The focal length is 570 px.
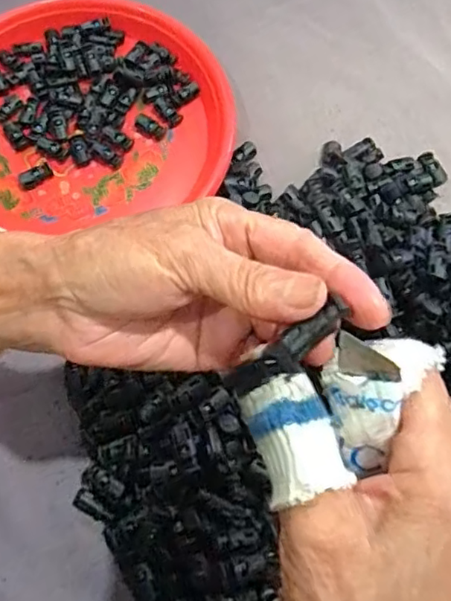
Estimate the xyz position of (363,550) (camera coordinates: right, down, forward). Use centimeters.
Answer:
(3.5, 6.4, 18.2)

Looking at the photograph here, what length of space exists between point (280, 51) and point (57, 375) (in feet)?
1.12

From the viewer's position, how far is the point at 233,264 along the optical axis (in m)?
0.21

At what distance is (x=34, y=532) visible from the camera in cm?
38.6

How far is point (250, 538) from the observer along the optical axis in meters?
0.38

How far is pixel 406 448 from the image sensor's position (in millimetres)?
193

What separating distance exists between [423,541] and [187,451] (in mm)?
205

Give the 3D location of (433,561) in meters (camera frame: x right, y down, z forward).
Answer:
(0.053, 0.065, 0.181)

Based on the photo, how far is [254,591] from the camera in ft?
1.20

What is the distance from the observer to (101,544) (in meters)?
0.39

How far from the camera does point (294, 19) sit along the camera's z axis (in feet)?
1.68

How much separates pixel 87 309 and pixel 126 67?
1.042 feet

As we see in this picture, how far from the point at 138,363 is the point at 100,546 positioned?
0.649 ft

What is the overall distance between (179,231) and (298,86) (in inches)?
13.31

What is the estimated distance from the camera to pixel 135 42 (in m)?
0.48

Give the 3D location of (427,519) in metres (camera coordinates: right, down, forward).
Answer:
(0.053, 0.056, 0.184)

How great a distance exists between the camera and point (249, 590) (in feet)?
1.20
